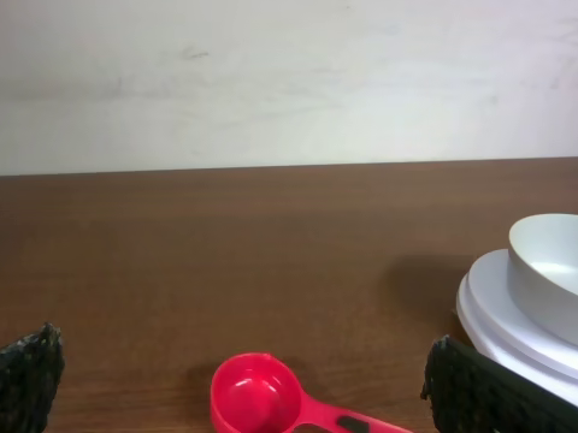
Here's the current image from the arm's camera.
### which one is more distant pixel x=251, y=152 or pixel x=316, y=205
pixel x=251, y=152

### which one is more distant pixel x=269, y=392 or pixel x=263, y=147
pixel x=263, y=147

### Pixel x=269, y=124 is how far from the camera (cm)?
around 59.5 centimetres

